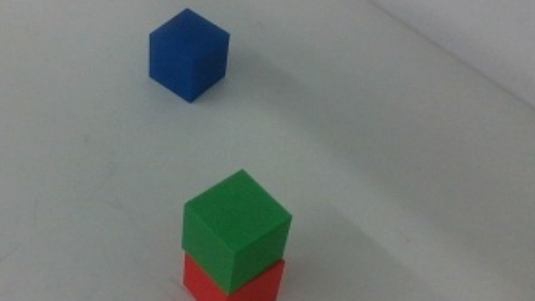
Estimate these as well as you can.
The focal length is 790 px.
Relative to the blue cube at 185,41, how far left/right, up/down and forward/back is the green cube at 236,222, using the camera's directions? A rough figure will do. 40 millimetres to the right, 141 millimetres down, 161 millimetres back
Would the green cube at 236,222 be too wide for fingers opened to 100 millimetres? No
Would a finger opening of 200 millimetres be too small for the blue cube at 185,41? No
